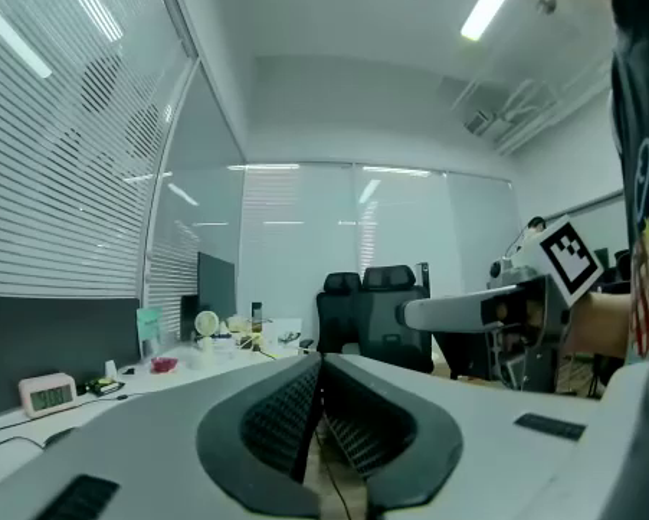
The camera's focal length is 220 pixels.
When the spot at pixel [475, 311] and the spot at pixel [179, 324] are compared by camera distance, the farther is the spot at pixel [179, 324].
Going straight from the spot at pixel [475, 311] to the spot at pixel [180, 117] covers 1412 mm.
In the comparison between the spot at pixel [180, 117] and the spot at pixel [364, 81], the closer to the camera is the spot at pixel [180, 117].
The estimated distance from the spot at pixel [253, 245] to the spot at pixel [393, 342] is 1530 mm.
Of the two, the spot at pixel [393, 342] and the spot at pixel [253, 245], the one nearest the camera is the spot at pixel [393, 342].
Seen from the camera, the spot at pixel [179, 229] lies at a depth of 1011 mm.
